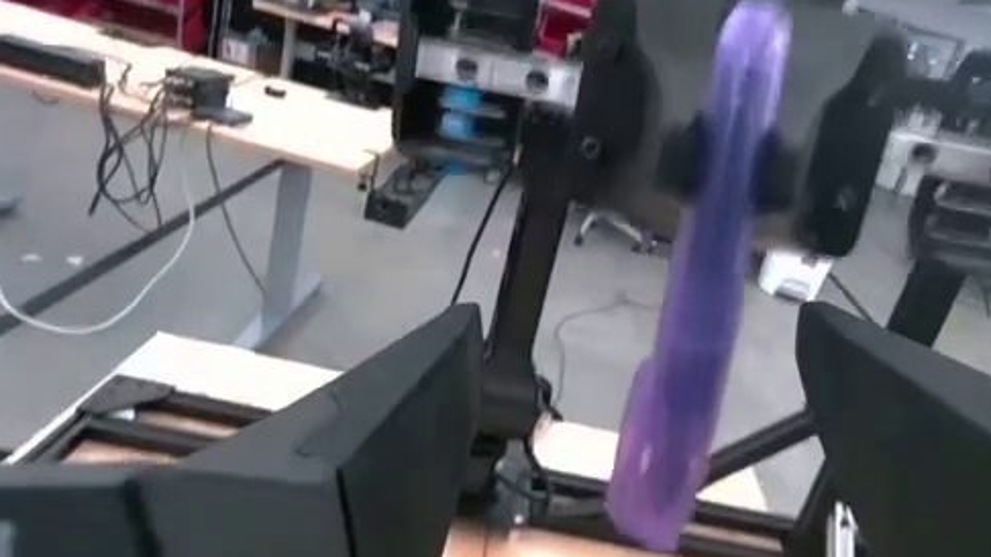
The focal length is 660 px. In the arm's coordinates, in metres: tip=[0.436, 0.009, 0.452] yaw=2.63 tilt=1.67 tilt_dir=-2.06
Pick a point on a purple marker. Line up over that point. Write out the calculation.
Purple marker: at (702, 298)
Where the gripper would land: (647, 337)
Error right in the image ≈ 0.004 m
Error up in the image ≈ -0.008 m, ignoring height (the point only appears above the landing spot because of the viewpoint)
Image right, in the arm's axes = (cos(yaw), sin(yaw)) = (cos(2.63), sin(2.63)) = (-0.872, 0.490)
Image up, in the arm's axes = (-sin(yaw), cos(yaw)) = (-0.490, -0.872)
Move = error right × image right + error up × image up = 0.004 × (-0.872, 0.490) + (-0.008) × (-0.490, -0.872) = (0.000, 0.009) m
New position = tip + move = (0.436, 0.009) + (0.000, 0.009) = (0.436, 0.018) m
Distance to move = √(0.000² + 0.009²) = 0.009 m
Lined up already (within 0.02 m)? 0.009 < 0.02, so yes
